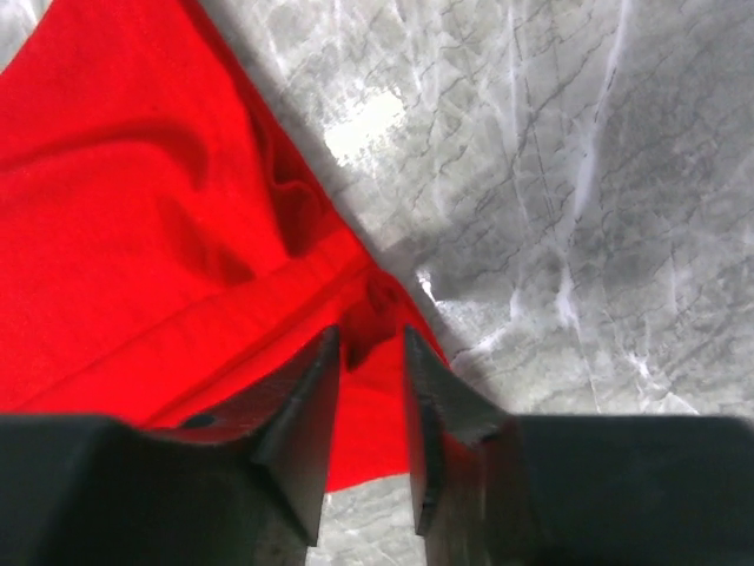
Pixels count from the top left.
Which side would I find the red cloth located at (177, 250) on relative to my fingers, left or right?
Left, judging by the image.

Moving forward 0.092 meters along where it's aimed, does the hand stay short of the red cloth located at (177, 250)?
No

